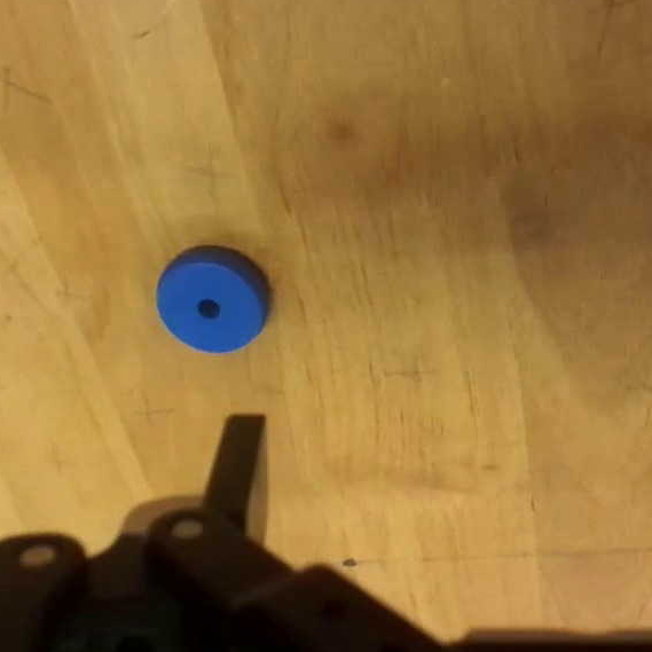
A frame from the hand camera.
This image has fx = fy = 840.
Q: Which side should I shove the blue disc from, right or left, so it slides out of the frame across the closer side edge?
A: right
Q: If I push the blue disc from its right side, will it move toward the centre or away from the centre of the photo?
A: away from the centre
